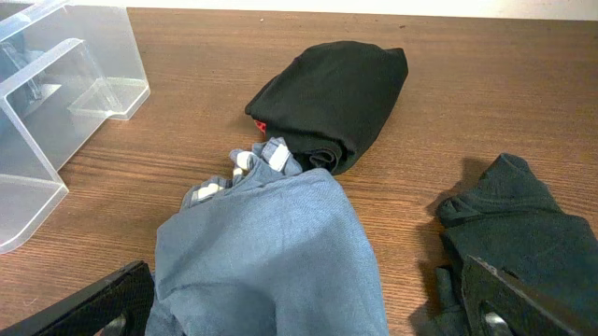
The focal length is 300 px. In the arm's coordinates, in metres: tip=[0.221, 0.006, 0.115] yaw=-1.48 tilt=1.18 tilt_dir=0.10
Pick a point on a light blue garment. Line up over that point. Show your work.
Light blue garment: pixel (262, 244)
Going straight down, the gripper lands: below the picture
Offset right in the picture ≈ -0.022 m
Offset up in the picture ≈ 0.053 m
Picture right, in the arm's axes = (cos(yaw), sin(yaw)) = (cos(-1.48), sin(-1.48)) = (0.091, -0.996)
Picture up, in the arm's axes = (-sin(yaw), cos(yaw)) = (0.996, 0.091)
Move = offset right * picture right + offset up * picture up = -0.022 * (0.091, -0.996) + 0.053 * (0.996, 0.091) = (0.051, 0.027) m
New position = tip + move = (0.221, 0.006) + (0.051, 0.027) = (0.272, 0.033) m
Distance to move = sqrt(0.051^2 + 0.027^2) = 0.058 m
Lined up already (within 0.02 m)? 0.058 >= 0.02, so no
